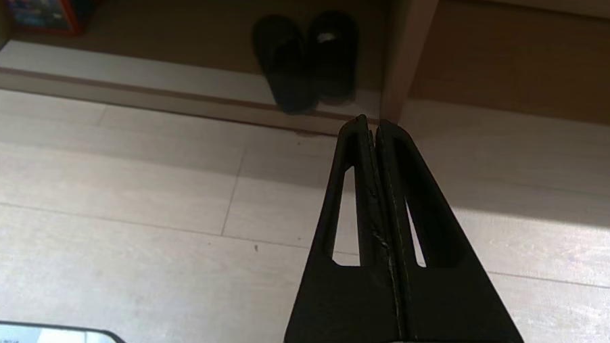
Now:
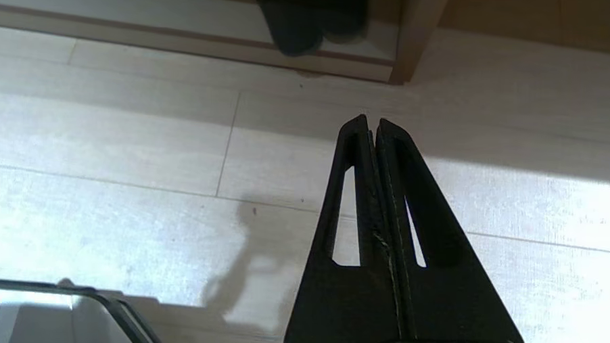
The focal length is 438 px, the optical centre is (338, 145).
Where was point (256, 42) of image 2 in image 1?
[262, 104]
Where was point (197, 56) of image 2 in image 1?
[209, 119]
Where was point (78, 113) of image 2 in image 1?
[103, 164]
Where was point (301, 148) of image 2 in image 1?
[299, 195]
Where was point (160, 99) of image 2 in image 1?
[176, 153]
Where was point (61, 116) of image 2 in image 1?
[87, 166]
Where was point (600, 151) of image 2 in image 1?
[561, 197]
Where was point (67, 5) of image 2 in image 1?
[104, 75]
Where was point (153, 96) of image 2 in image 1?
[169, 151]
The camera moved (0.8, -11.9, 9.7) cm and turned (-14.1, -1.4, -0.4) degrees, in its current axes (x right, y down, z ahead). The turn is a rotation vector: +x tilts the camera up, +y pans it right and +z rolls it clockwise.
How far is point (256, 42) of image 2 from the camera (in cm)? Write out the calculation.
Same point in image 1: (262, 104)
Lens distortion: small
Corrected for the turn = (262, 104) rotated by (14.1, 1.4, 0.4) degrees = (270, -10)
Shift in y = -10 - 42 = -52 px
Pixels from centre = -10 - 145 = -155 px
Depth = (focal length × move down - pixels from centre × move ahead) / shift = (438 × (-11.9) - (-155) × 9.7) / (-52) = (-5212.2 - (-1503.5)) / (-52) = -3708.7 / (-52) = 71.3 cm
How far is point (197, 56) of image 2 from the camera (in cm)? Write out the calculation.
Same point in image 1: (209, 119)
Lens distortion: small
Corrected for the turn = (209, 119) rotated by (14.1, 1.4, 0.4) degrees = (215, 7)
Shift in y = 7 - 56 = -49 px
Pixels from centre = 7 - 145 = -138 px
Depth = (focal length × move down - pixels from centre × move ahead) / shift = (438 × (-11.9) - (-138) × 9.7) / (-49) = (-5212.2 - (-1338.6)) / (-49) = -3873.6 / (-49) = 79.1 cm
